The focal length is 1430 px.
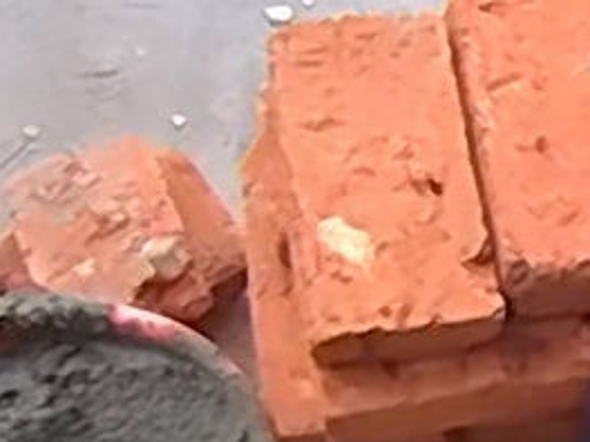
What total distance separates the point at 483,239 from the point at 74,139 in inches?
72.76

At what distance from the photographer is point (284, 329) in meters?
0.809

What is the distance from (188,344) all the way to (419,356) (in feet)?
0.446

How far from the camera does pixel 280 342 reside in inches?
31.76

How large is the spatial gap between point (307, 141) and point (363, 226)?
0.057 m

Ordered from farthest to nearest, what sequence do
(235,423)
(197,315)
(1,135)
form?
(1,135) → (197,315) → (235,423)

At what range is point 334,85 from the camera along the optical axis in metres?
0.766

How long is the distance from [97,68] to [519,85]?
1854 millimetres

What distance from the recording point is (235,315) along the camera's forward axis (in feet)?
3.106

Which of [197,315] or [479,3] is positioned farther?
[197,315]

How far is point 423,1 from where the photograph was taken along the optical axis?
2.669 meters

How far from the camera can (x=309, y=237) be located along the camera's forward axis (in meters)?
0.721

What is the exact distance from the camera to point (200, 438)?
2.594 feet

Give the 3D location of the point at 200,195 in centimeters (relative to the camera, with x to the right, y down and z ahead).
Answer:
(-6.3, -1.7, 94.2)

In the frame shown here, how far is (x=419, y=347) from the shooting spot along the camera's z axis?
2.421 feet

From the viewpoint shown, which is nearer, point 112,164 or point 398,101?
point 398,101

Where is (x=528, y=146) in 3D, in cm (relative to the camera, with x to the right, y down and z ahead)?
(12.2, -3.9, 74.2)

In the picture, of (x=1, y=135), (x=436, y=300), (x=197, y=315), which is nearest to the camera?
(x=436, y=300)

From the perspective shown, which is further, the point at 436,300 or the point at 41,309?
the point at 41,309

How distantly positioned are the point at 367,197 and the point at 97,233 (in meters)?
0.222

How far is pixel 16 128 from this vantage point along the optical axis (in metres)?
2.484

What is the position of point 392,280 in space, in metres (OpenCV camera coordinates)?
(0.048, 0.029, 0.708)

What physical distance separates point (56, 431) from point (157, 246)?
142 mm
